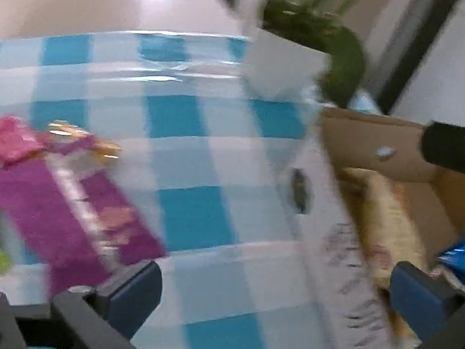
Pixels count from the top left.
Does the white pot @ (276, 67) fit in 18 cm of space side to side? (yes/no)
yes
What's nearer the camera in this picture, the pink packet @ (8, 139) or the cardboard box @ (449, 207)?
the pink packet
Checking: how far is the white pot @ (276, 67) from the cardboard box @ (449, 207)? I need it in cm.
23.9 cm
